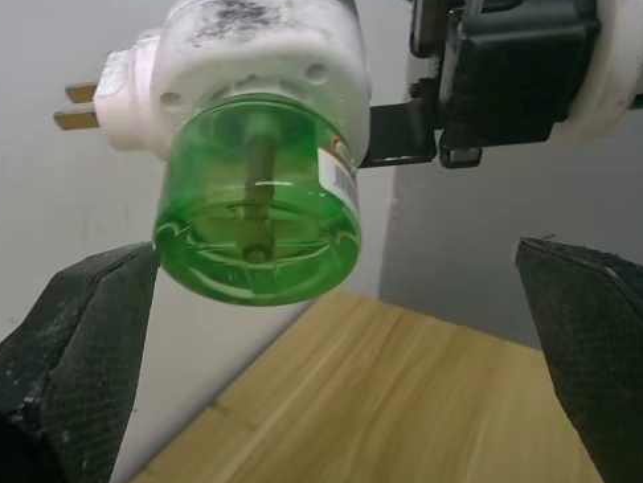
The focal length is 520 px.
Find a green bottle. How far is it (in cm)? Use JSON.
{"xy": [258, 226], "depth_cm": 10.0}
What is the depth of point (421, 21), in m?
0.14
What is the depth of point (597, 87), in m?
0.12
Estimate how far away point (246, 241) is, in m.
0.10
